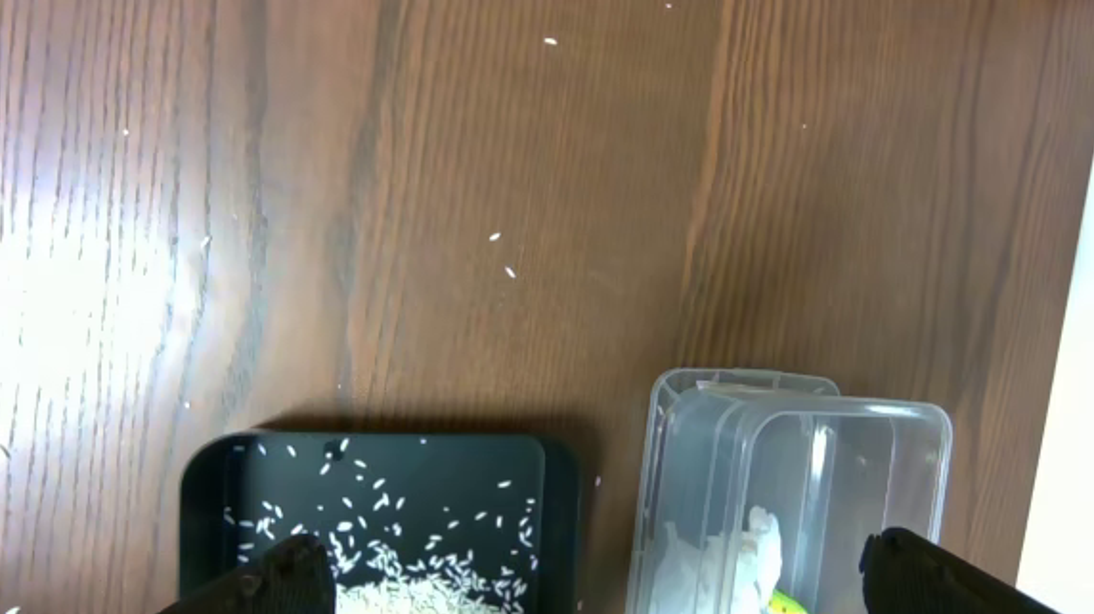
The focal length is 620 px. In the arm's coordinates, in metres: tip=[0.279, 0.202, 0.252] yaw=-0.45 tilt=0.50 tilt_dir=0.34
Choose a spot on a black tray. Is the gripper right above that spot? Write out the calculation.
Black tray: pixel (251, 469)
Going straight down, the gripper lands at: (420, 356)
Offset right in the picture ≈ -0.086 m
Offset up in the picture ≈ -0.055 m
Picture right, in the arm's axes = (cos(yaw), sin(yaw)) = (cos(-0.45), sin(-0.45)) = (0.900, -0.435)
Picture up, in the arm's axes = (-sin(yaw), cos(yaw)) = (0.435, 0.900)
Move = offset right * picture right + offset up * picture up = -0.086 * (0.900, -0.435) + (-0.055) * (0.435, 0.900) = (-0.101, -0.012) m
Target = tip + move = (0.279, 0.202) + (-0.101, -0.012) = (0.178, 0.190) m
Length of the move = sqrt((-0.101)^2 + (-0.012)^2) = 0.102 m
Lined up (within 0.02 m)? 0.102 >= 0.02, so no
